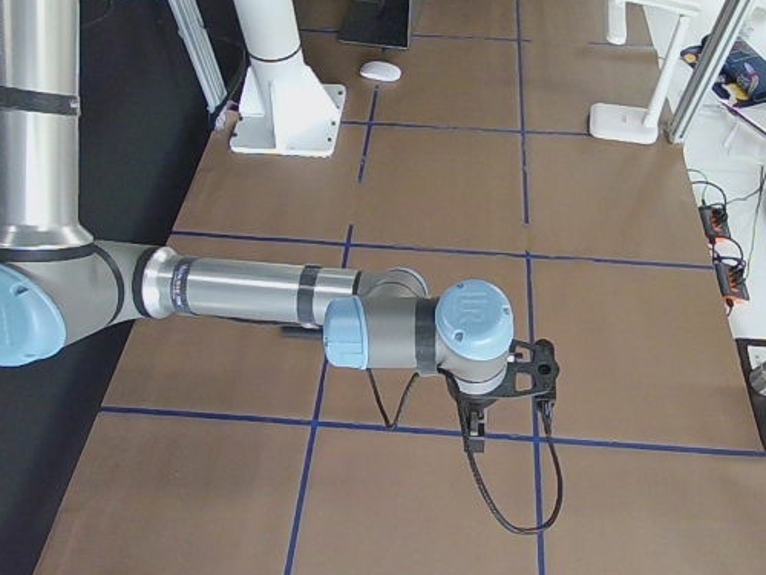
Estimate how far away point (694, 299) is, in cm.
117.5
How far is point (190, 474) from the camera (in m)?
0.97
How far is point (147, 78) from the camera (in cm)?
129.1
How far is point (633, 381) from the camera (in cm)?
107.2
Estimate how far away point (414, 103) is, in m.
1.53
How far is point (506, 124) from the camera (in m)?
1.48
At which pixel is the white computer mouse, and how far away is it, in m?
(379, 71), 1.575 m
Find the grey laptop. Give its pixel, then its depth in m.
(380, 19), 1.738 m
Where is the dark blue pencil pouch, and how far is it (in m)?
(746, 75), 1.716 m
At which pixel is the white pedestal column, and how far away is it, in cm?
(285, 108), 138.1 cm
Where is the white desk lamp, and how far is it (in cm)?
(612, 121), 145.2 cm
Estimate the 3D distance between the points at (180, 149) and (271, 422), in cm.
85.7
